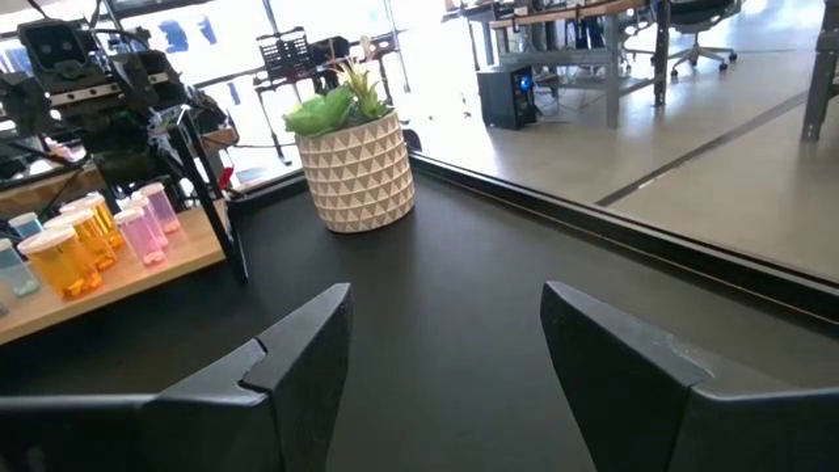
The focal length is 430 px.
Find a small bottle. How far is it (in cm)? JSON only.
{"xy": [152, 190], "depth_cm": 49.9}
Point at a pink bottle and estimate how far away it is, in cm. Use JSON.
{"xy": [129, 218], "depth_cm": 43.8}
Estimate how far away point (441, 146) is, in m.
3.417
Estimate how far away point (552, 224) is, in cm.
44.4
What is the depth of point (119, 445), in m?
0.035
